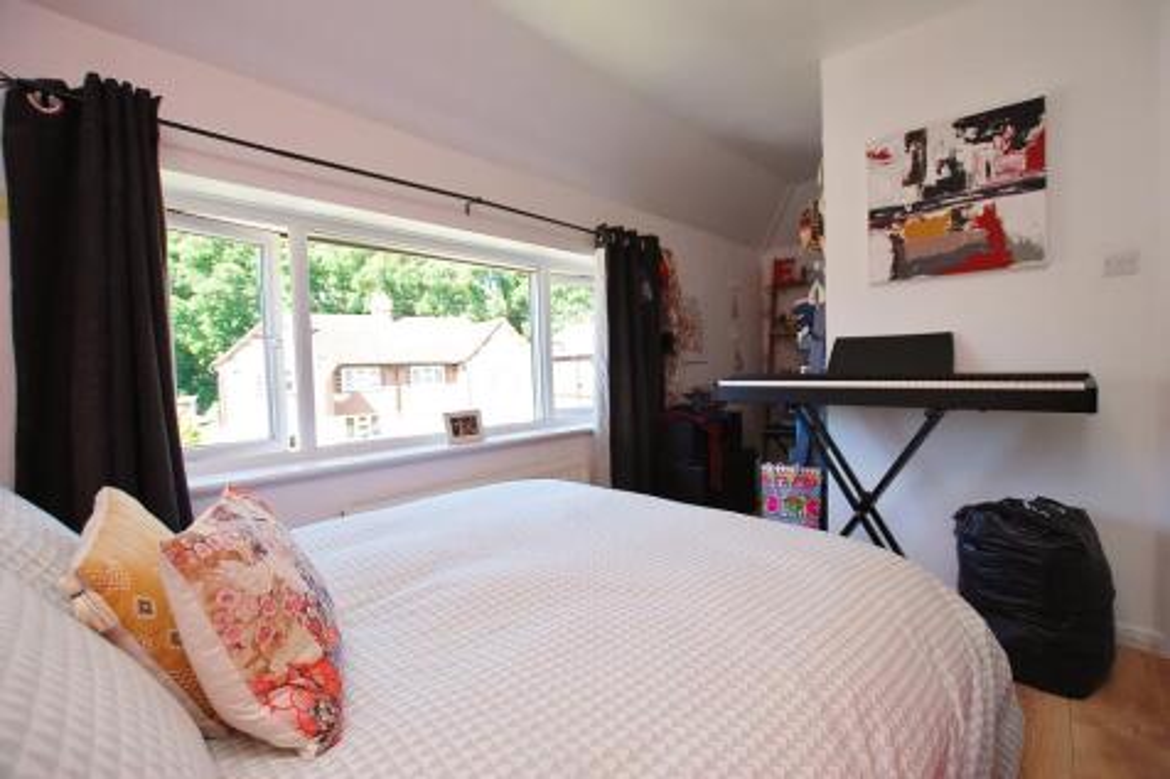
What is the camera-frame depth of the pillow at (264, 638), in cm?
80.1
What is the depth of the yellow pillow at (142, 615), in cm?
81.0
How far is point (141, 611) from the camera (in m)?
0.745
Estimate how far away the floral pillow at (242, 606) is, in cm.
80.1
